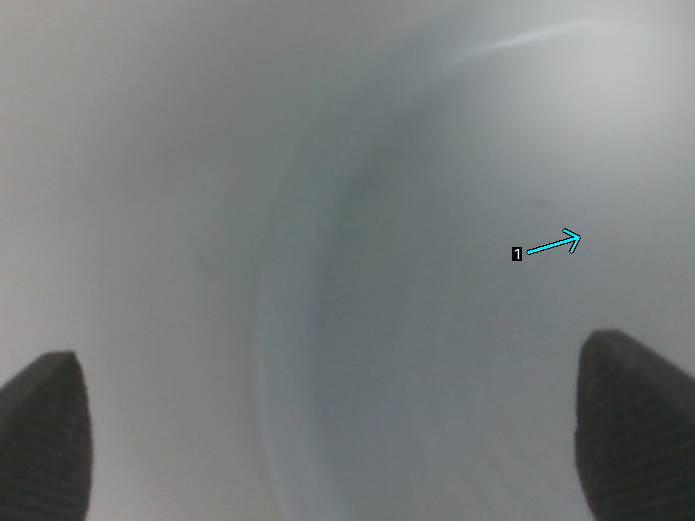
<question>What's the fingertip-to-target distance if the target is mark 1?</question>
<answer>11.0 cm.</answer>
